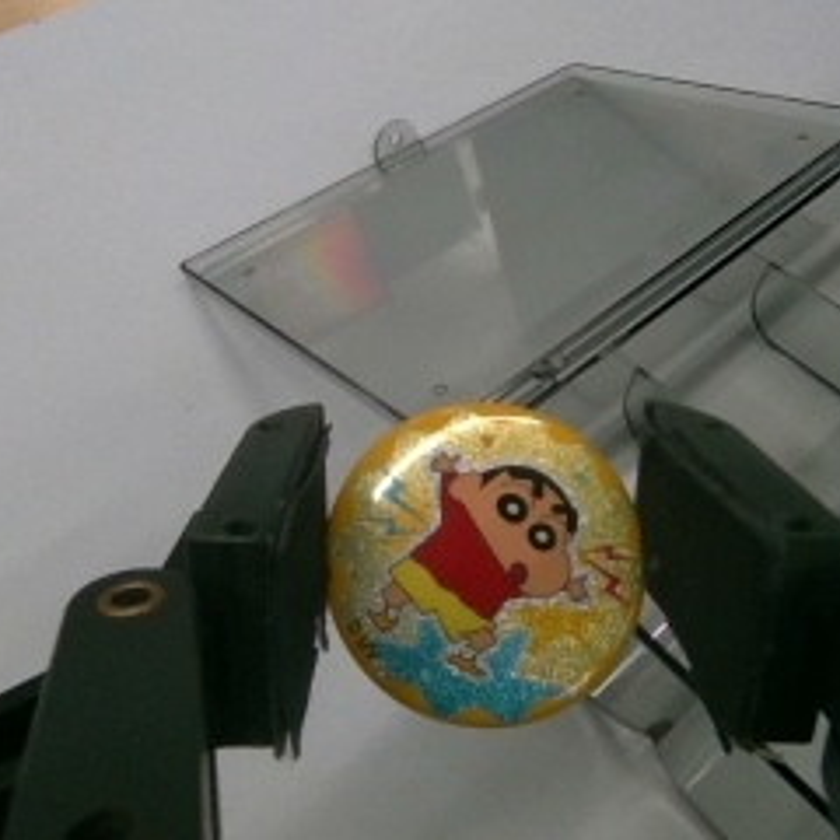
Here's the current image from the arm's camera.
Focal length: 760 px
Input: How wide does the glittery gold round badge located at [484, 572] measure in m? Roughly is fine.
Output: 0.04
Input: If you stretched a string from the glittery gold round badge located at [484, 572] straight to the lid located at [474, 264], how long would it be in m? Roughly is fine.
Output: 0.17
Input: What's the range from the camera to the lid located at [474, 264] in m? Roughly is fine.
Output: 0.24
